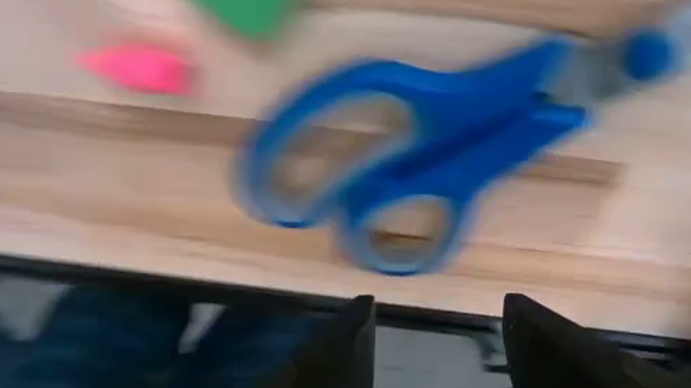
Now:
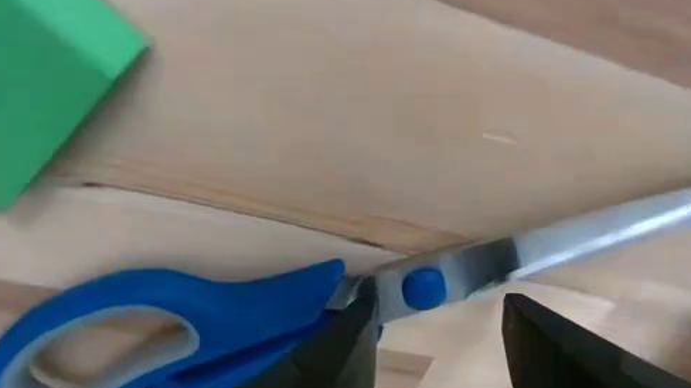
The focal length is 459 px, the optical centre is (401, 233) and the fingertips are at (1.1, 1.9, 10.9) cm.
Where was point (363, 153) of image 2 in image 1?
out of view
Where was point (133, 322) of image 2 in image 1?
[361, 118]
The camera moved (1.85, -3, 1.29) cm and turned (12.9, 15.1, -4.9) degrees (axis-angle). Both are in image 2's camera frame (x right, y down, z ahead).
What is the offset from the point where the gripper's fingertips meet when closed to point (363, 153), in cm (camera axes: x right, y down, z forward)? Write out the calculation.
Match in image 1: out of view, so can't triangulate
Depth ≈ 9.0 cm
Right of the camera = (x − centre x) × depth ÷ focal length = (363 − 401) × 9.0 ÷ 459 = -0.7 cm
Down from the camera = (y − centre y) × depth ÷ focal length = (153 − 233) × 9.0 ÷ 459 = -1.6 cm
Offset = (right, down, depth) − fingertips = (-0.7, -1.6, 9.0) − (1.1, 1.9, 10.9) = (-1.8, -3.5, -1.9) cm
Would closing now pinch that exact spot? no
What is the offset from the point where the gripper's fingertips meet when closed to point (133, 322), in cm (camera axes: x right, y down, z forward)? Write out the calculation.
Match in image 1: (361, 118)
Lens distortion: small
Corrected for the turn = (361, 118) rotated by (-12.9, -15.1, 4.9) degrees = (242, 212)
Disparity in y = 212 − 322 = -110 px
Pixels from centre = 212 − 233 = -21 px
Depth = (focal length × move down − pixels from centre × move ahead) ÷ disparity = (459 × (-3) − (-21) × 1.29) ÷ (-110) = (-1377 − (-27.09)) ÷ (-110) = -1349.91 ÷ (-110) = 12.3 cm
Right of the camera = (x − centre x) × depth ÷ focal length = (133 − 401) × 12.3 ÷ 459 = -7.2 cm
Down from the camera = (y − centre y) × depth ÷ focal length = (322 − 233) × 12.3 ÷ 459 = 2.4 cm
Offset = (right, down, depth) − fingertips = (-7.2, 2.4, 12.3) − (1.1, 1.9, 10.9) = (-8.3, 0.5, 1.4) cm
Would closing now pinch that exact spot? no
